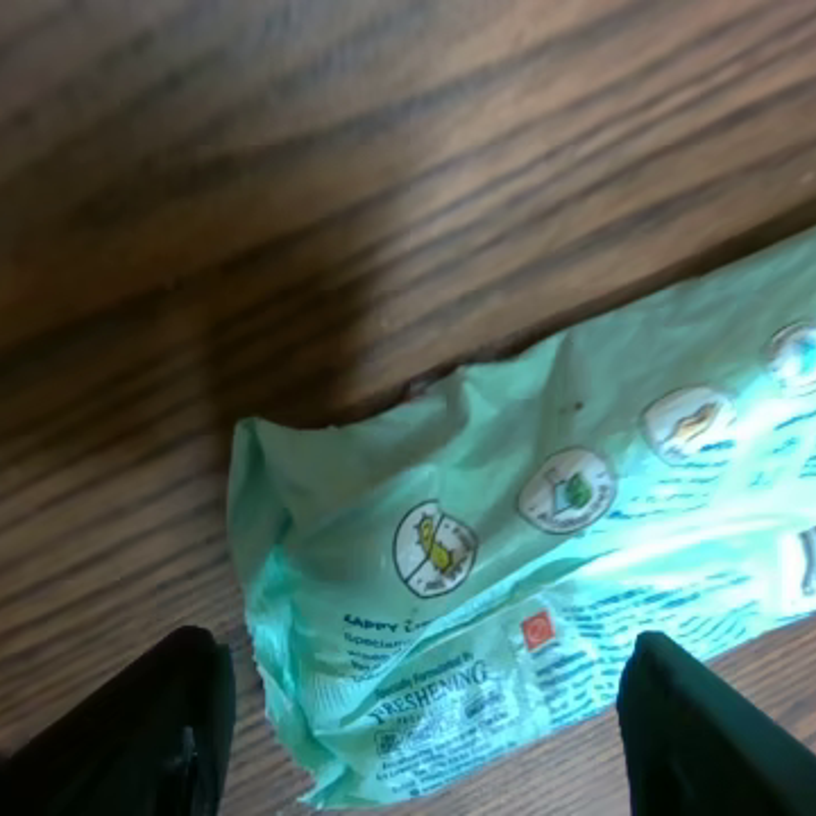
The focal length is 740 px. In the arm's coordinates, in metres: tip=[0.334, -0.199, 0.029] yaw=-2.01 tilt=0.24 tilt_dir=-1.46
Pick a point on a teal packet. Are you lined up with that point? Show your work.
Teal packet: at (633, 483)
Where the gripper would land: (388, 613)
Offset right in the picture ≈ 0.037 m
Offset up in the picture ≈ 0.017 m
Picture right, in the arm's axes = (cos(yaw), sin(yaw)) = (cos(-2.01), sin(-2.01)) = (-0.425, -0.905)
Picture up, in the arm's axes = (-sin(yaw), cos(yaw)) = (0.905, -0.425)
Move = offset right * picture right + offset up * picture up = 0.037 * (-0.425, -0.905) + 0.017 * (0.905, -0.425) = (0.000, -0.041) m
Goal = tip + move = (0.334, -0.199) + (0.000, -0.041) = (0.334, -0.240) m
Distance to move = sqrt(0.000^2 + (-0.041)^2) = 0.041 m
Lined up (within 0.02 m)? 0.041 >= 0.02, so no
